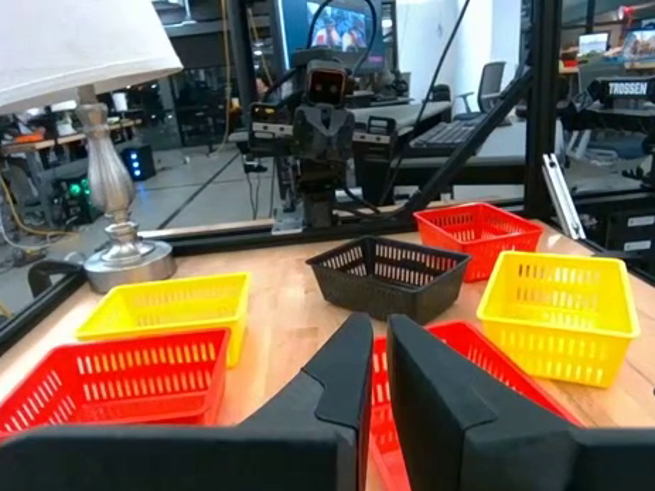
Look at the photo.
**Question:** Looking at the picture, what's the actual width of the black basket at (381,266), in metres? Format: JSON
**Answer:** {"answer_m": 0.164}

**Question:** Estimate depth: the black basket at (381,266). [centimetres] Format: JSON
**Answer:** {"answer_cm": 57.9}

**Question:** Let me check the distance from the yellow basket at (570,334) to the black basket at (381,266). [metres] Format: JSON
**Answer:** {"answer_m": 0.271}

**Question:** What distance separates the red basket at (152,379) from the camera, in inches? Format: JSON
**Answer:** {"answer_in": 15.2}

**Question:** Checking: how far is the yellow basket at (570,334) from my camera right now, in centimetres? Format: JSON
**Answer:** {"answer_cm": 33.9}

